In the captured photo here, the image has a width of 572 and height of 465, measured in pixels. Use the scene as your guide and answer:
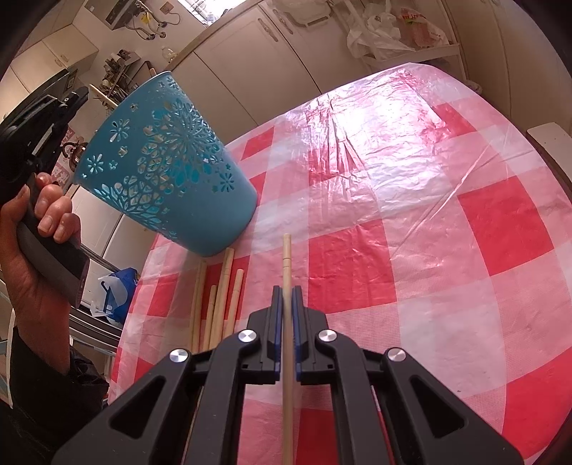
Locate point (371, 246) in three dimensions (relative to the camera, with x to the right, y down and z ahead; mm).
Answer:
(52, 5, 128)

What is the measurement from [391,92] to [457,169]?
15.5 centimetres

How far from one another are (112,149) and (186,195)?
2.87 inches

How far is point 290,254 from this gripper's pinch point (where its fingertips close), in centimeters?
3.2

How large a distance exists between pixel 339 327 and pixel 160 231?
6.79 inches

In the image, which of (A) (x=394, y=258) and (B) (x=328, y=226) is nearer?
(A) (x=394, y=258)

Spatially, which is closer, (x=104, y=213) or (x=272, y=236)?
(x=272, y=236)

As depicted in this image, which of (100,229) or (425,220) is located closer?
(425,220)

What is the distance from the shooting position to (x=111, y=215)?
37.00 inches

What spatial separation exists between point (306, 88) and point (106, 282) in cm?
116.2

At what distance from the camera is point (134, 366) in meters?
0.189

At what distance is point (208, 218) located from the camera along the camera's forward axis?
7.20 inches

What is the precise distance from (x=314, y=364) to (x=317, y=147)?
207 mm

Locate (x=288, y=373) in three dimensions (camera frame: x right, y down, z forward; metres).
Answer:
(0.000, 0.072, 0.103)

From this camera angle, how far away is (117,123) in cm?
9.9

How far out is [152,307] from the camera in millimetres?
231

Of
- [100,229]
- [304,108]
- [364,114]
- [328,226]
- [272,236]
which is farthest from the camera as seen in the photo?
[100,229]

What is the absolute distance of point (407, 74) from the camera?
7.90 inches

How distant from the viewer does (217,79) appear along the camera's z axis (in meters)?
0.806

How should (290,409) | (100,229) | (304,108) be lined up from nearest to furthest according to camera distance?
(290,409) → (304,108) → (100,229)

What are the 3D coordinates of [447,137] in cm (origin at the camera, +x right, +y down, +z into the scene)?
(13.0, -8.3, 13.0)

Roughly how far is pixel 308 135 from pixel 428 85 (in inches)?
6.58

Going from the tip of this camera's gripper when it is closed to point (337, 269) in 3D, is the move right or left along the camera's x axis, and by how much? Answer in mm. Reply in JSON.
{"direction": "right", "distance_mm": 30}

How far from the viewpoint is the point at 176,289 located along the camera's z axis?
0.729 feet

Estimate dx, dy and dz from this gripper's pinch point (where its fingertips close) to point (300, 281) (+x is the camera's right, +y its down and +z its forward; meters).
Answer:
(0.007, -0.008, 0.015)

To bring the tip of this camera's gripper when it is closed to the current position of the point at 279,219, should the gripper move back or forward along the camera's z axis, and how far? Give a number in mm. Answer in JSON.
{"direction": "forward", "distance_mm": 60}

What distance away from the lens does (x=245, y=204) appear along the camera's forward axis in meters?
0.205
